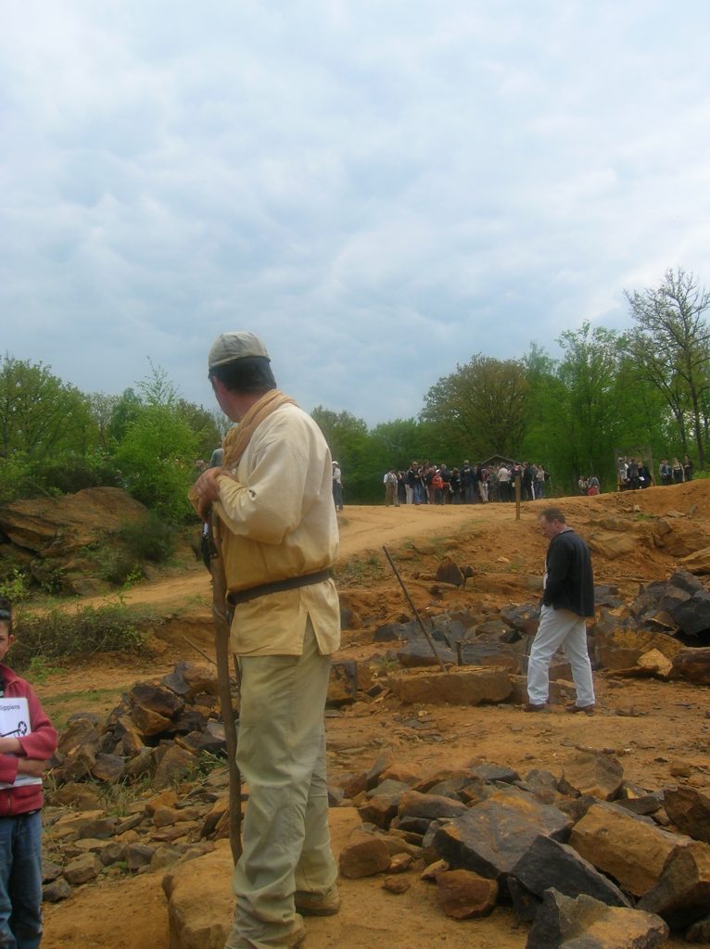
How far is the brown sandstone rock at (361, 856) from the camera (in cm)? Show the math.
Edge pixels: (339, 859), (390, 859)
Real span ≈ 21.1 cm
Span in pixels = 390 − 339 = 51 px
Focal length ≈ 900 px
Distance = focal length × real span ÷ span in pixels = 900 × 21.1 ÷ 51 = 372.4 cm
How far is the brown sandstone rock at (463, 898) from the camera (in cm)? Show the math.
Edge pixels: (436, 894), (498, 894)
Real span ≈ 22.9 cm
Span in pixels = 498 − 436 = 62 px
Distance = focal length × real span ÷ span in pixels = 900 × 22.9 ÷ 62 = 332.4 cm
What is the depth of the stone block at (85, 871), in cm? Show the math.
Edge pixels: (65, 878), (100, 861)
Real span ≈ 21.4 cm
Span in pixels = √((100 − 65)² + (878 − 861)²) = 39 px
Distance = focal length × real span ÷ span in pixels = 900 × 21.4 ÷ 39 = 493.8 cm
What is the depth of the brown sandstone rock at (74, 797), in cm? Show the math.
Edge pixels: (48, 802), (101, 802)
Real span ≈ 39.6 cm
Span in pixels = 101 − 48 = 53 px
Distance = focal length × real span ÷ span in pixels = 900 × 39.6 ÷ 53 = 672.5 cm
